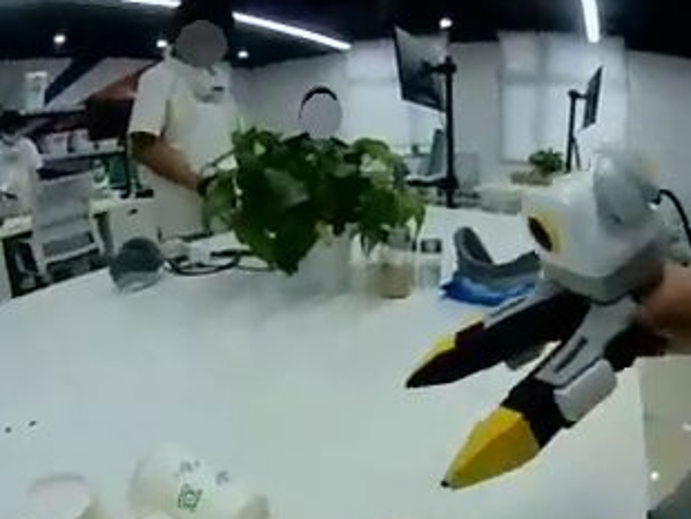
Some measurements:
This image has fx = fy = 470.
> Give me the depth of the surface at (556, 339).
29.0 cm from the camera.
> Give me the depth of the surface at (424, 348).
63.4 cm from the camera.
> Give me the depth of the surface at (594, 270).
22.4 cm from the camera.
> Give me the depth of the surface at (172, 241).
118.5 cm from the camera.
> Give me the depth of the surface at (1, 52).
386.8 cm from the camera.
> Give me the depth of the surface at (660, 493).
125.1 cm from the camera.
